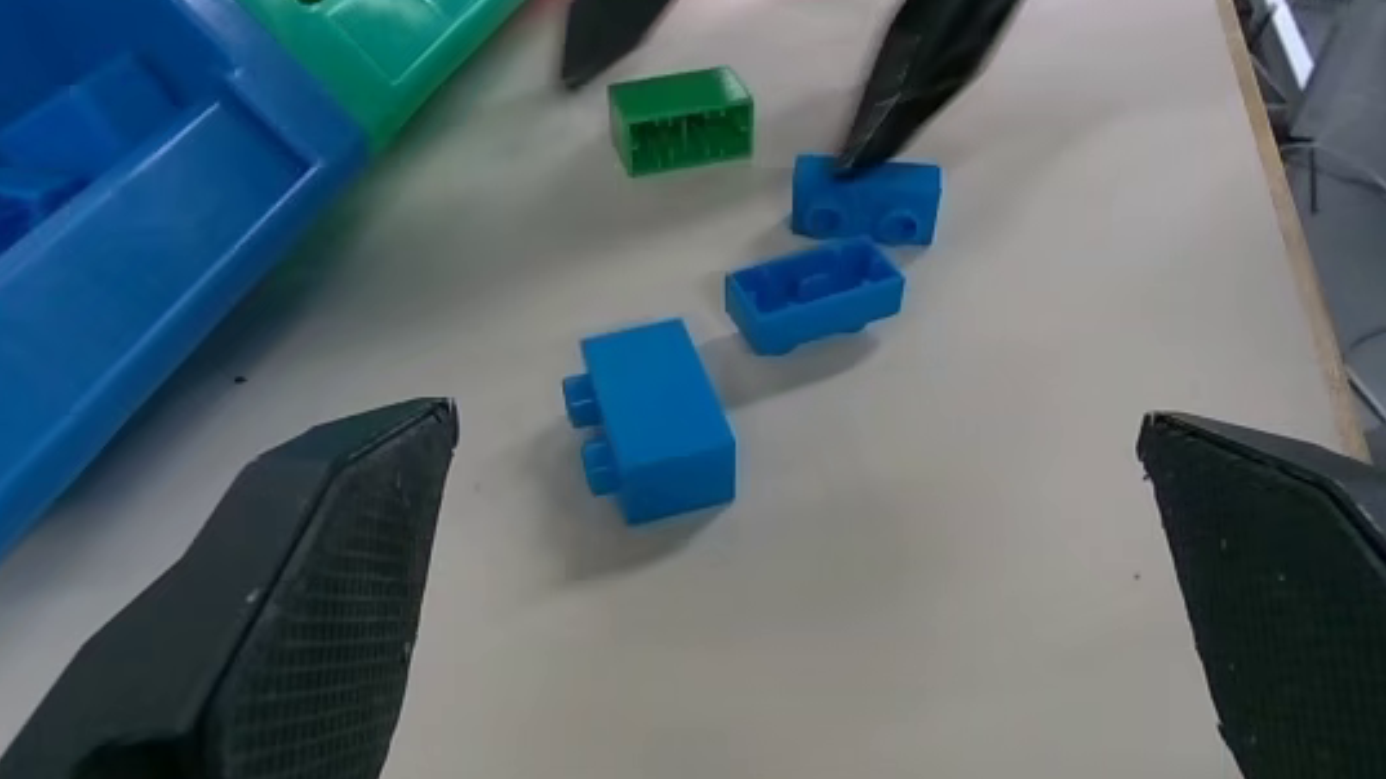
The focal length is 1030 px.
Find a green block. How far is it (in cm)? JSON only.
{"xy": [674, 122], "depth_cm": 24.9}
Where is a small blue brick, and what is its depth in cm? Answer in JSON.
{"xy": [659, 450], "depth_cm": 16.8}
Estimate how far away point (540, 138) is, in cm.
26.4
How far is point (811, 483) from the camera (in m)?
0.181
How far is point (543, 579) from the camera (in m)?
0.166
